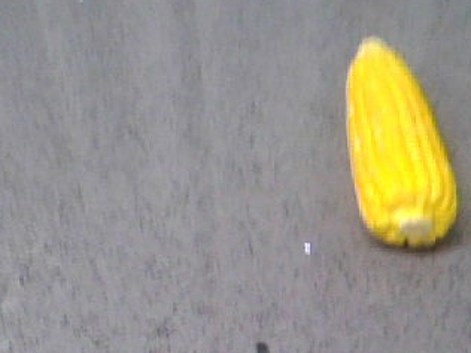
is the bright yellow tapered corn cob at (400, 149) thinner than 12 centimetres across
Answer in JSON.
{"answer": true}
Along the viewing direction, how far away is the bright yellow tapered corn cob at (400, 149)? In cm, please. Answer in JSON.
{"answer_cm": 38.8}
